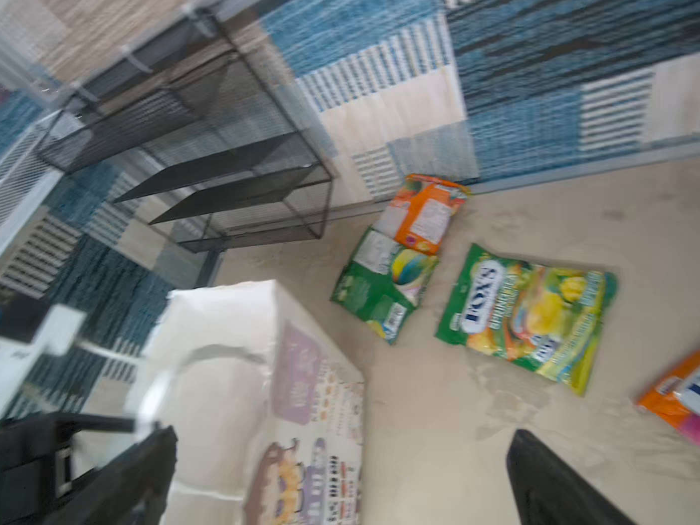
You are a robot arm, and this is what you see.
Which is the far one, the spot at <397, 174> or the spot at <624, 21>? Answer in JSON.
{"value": "spot at <397, 174>"}

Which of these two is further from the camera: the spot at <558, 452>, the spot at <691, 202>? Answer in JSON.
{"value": "spot at <691, 202>"}

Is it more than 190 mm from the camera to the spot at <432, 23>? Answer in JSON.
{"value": true}

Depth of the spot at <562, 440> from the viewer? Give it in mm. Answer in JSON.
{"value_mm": 359}

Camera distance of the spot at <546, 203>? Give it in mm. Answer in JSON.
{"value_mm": 494}

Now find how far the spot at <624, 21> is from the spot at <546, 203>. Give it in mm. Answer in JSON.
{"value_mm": 206}

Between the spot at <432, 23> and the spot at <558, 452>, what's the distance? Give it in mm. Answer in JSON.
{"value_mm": 470}

